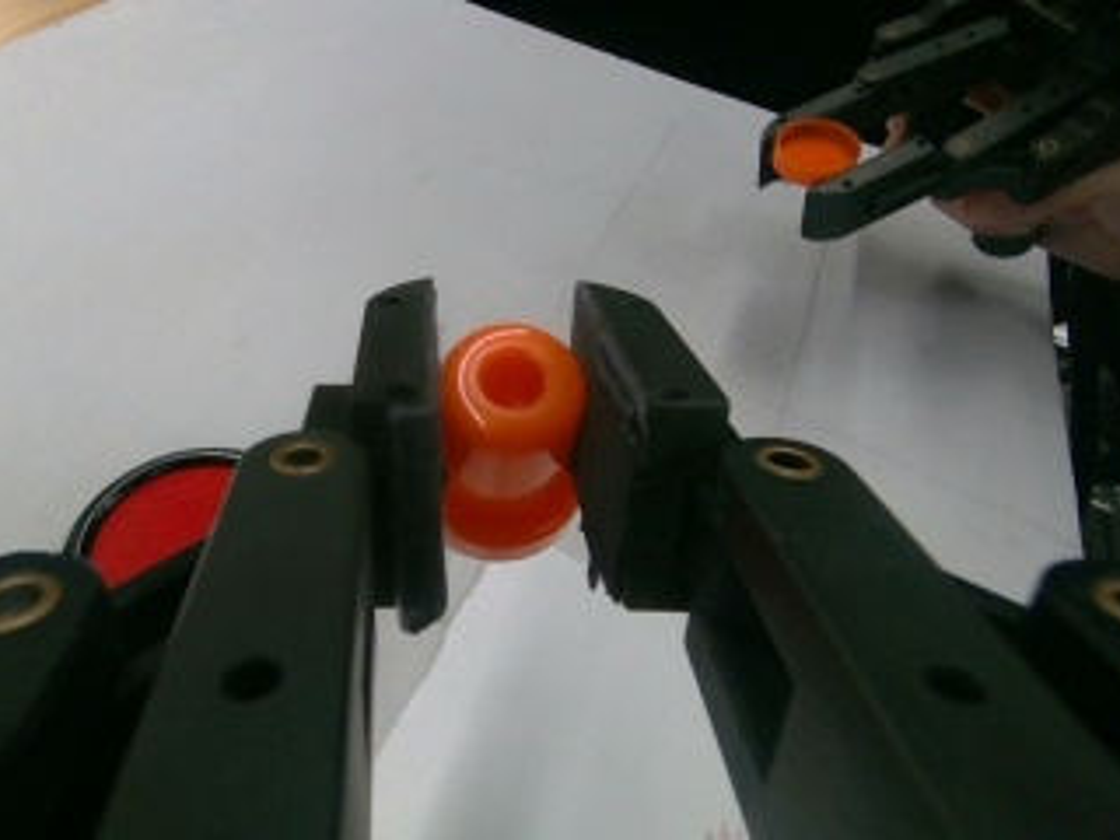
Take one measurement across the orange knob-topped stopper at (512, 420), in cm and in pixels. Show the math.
Actual span ≈ 3.1 cm
Opposite edges: (512, 327), (512, 558)
Apparent span = 558 - 327 = 231 px
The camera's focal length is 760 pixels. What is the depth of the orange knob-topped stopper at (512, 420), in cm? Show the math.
Distance from the camera = focal length × actual span / apparent span = 760 × 3.1 / 231 = 10.2 cm
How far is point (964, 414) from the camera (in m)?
0.297
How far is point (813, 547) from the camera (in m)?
0.062
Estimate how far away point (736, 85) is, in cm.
52.7
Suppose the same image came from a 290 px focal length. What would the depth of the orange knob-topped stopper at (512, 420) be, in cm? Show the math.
Distance from the camera = focal length × actual span / apparent span = 290 × 3.1 / 231 = 3.9 cm
